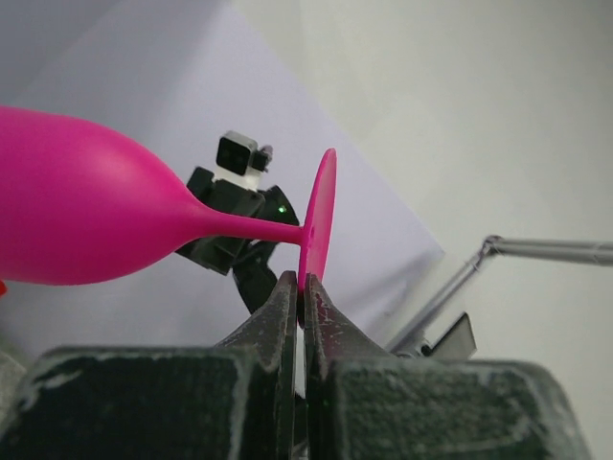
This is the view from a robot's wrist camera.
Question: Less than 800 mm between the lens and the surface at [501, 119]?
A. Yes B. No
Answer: B

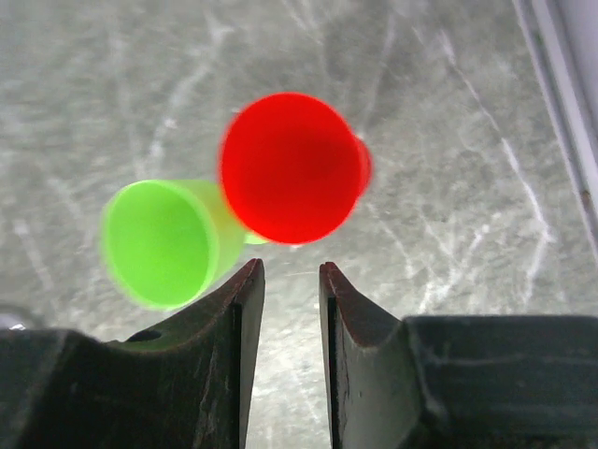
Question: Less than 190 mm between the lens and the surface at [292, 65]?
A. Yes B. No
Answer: B

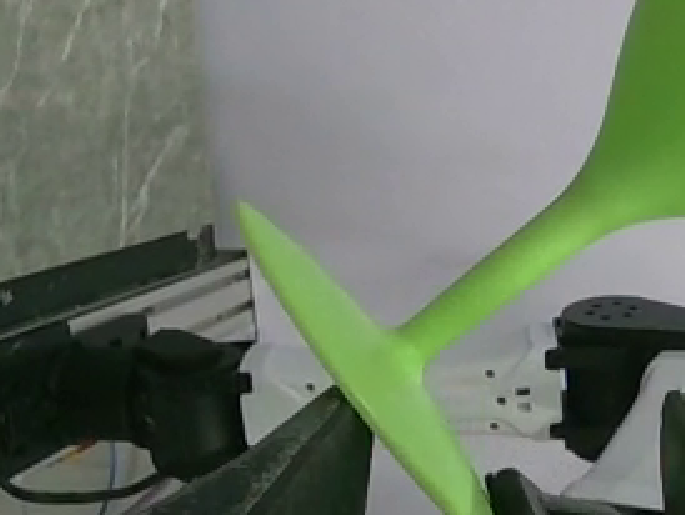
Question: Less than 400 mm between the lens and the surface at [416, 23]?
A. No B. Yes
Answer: A

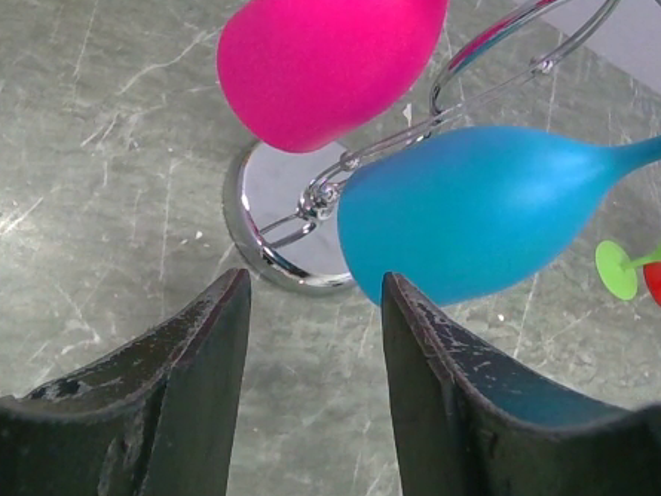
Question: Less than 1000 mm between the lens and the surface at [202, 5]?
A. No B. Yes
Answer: B

